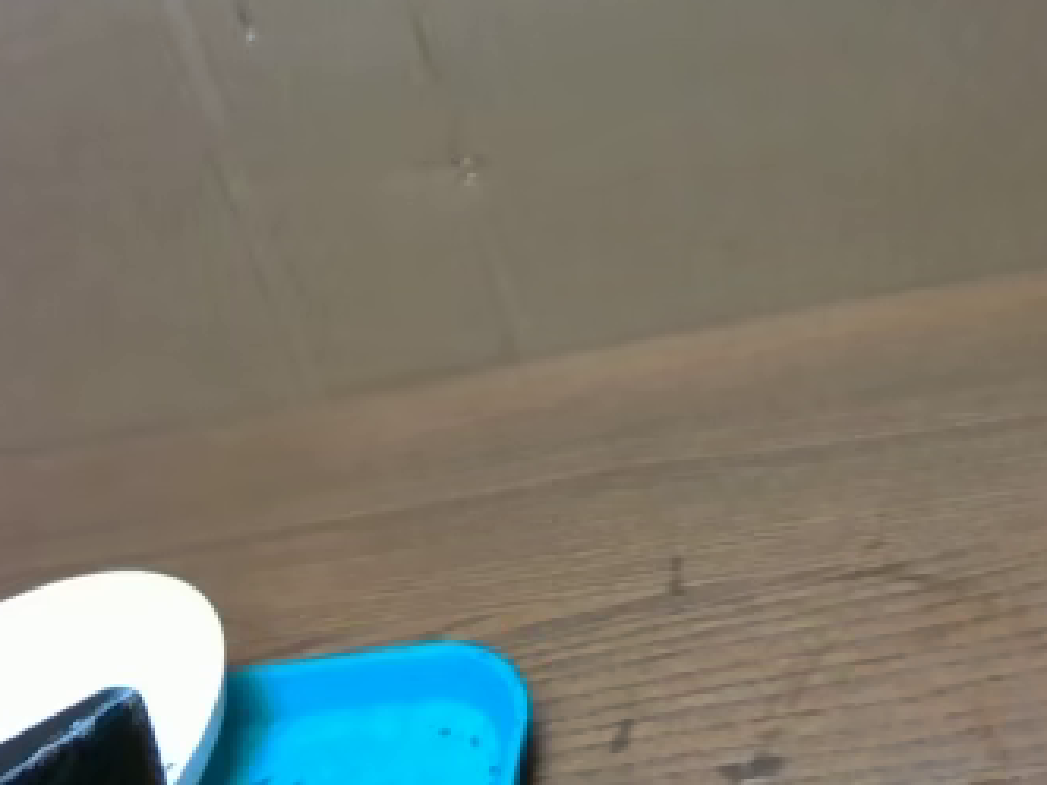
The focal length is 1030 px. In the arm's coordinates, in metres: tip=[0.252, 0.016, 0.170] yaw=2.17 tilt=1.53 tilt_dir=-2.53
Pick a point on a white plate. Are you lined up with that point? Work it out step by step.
White plate: pixel (108, 628)
Going straight down, the gripper lands: below the image
Offset right in the image ≈ -0.264 m
Offset up in the image ≈ 0.257 m
Image right, in the arm's axes = (cos(yaw), sin(yaw)) = (cos(2.17), sin(2.17)) = (-0.564, 0.826)
Image up, in the arm's axes = (-sin(yaw), cos(yaw)) = (-0.826, -0.564)
Move = offset right * image right + offset up * image up = -0.264 * (-0.564, 0.826) + 0.257 * (-0.826, -0.564) = (-0.063, -0.363) m
Goal = tip + move = (0.252, 0.016) + (-0.063, -0.363) = (0.189, -0.347) m
Length of the move = sqrt((-0.063)^2 + (-0.363)^2) = 0.368 m
Lined up (within 0.02 m)? 0.368 >= 0.02, so no
